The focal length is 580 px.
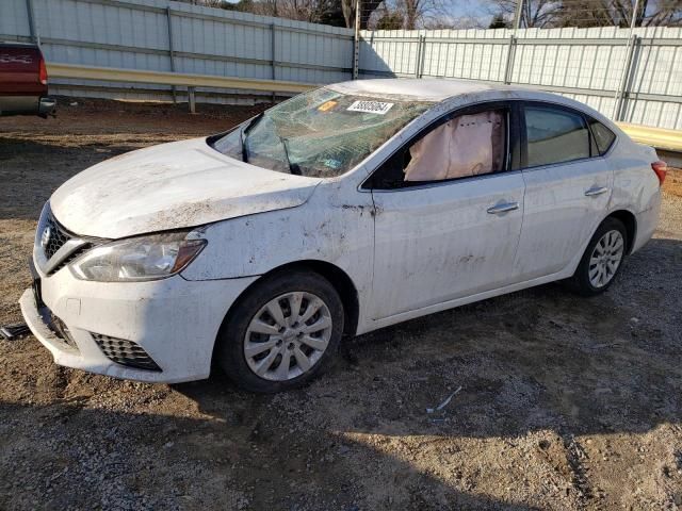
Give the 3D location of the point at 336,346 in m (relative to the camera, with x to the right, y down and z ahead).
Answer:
(-0.03, 0.53, 3.34)

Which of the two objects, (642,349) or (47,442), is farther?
(642,349)

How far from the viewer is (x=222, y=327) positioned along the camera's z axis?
9.61 feet

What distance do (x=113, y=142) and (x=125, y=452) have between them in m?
8.83

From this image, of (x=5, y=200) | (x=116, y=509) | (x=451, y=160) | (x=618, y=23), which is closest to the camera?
(x=116, y=509)

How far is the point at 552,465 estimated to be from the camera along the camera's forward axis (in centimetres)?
286

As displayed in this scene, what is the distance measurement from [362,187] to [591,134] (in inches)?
90.0

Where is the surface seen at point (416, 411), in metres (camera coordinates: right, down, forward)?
(0.41, 0.86, 3.19)

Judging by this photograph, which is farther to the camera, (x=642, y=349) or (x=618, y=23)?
(x=618, y=23)

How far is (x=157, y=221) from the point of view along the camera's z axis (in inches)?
111

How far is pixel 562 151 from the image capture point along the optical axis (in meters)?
4.26

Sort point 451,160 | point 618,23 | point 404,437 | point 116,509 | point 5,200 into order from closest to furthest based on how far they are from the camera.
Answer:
point 116,509 → point 404,437 → point 451,160 → point 5,200 → point 618,23

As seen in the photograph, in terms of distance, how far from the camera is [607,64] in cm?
1248

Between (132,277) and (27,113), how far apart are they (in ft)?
24.8

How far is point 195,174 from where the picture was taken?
3.40m

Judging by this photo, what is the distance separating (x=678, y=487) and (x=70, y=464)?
9.35 feet

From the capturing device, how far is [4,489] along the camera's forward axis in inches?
96.3

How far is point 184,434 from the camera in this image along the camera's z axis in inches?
113

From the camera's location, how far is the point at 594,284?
4.79m

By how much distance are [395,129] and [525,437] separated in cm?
190

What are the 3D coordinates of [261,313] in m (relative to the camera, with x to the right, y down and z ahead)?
(-0.41, 0.30, 2.99)

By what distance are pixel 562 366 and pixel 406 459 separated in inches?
59.5
